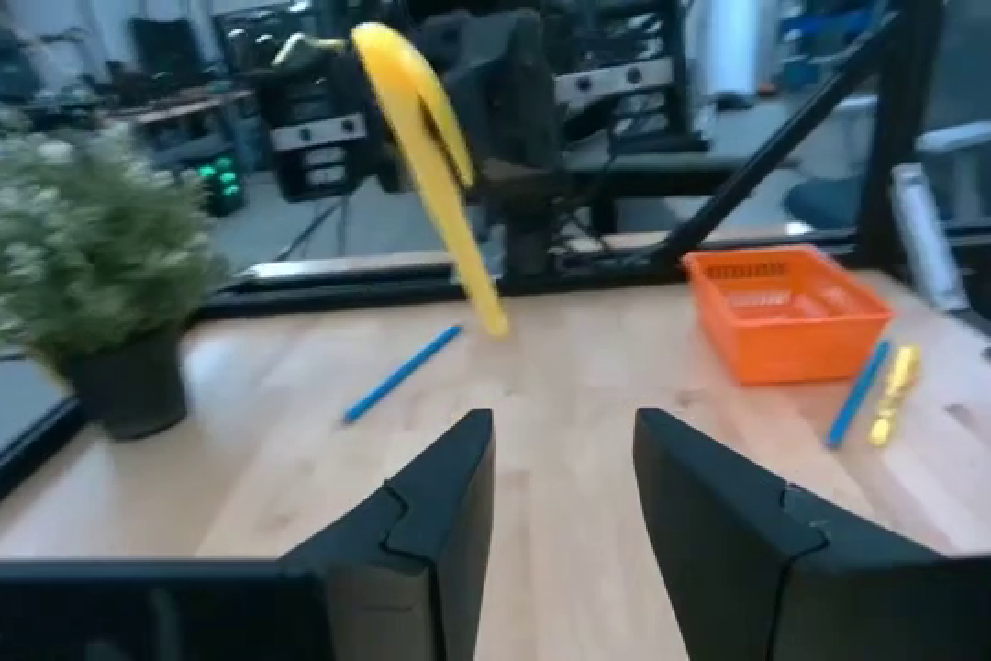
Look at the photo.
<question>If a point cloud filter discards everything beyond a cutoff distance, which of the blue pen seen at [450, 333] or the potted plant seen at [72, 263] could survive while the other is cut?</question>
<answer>The potted plant</answer>
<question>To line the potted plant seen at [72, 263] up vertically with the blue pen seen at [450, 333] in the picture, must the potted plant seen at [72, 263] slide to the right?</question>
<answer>Yes</answer>
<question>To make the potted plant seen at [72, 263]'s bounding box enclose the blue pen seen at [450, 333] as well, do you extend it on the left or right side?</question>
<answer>Right</answer>
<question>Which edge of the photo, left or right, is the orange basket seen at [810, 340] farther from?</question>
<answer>Left</answer>
